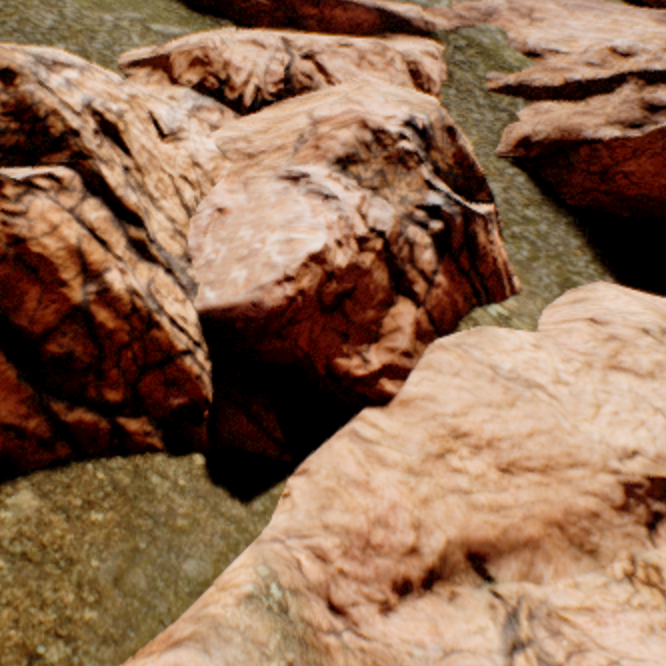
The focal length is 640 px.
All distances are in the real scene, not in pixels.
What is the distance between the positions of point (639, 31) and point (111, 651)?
176 feet

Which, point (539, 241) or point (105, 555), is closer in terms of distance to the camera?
point (105, 555)

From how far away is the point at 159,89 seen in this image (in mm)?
26816

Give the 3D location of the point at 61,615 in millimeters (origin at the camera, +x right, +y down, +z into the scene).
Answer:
(-6163, 6169, 14769)

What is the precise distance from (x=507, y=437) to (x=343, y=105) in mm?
13721

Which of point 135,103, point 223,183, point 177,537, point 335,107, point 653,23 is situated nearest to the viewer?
point 177,537

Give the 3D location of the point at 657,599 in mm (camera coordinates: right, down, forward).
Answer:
(7916, 6403, 18889)

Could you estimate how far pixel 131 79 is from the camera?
27.7m

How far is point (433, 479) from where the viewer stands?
62.2 feet

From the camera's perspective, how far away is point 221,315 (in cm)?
1937

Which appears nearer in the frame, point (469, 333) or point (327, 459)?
point (327, 459)

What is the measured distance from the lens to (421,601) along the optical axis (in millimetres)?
17651

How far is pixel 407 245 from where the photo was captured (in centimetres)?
2201

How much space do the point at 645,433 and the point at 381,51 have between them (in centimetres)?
2372

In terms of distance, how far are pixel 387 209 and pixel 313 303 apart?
5.03 m

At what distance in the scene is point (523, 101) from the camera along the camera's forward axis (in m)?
40.4

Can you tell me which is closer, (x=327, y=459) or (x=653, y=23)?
(x=327, y=459)

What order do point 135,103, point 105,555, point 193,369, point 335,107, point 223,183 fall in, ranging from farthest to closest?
1. point 335,107
2. point 223,183
3. point 135,103
4. point 193,369
5. point 105,555

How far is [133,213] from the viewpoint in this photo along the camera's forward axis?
18.3 meters

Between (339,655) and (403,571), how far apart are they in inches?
102

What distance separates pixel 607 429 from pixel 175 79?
22077 mm

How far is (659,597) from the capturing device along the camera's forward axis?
18.9 meters

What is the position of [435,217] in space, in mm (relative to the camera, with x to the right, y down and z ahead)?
(3475, -4248, 22959)
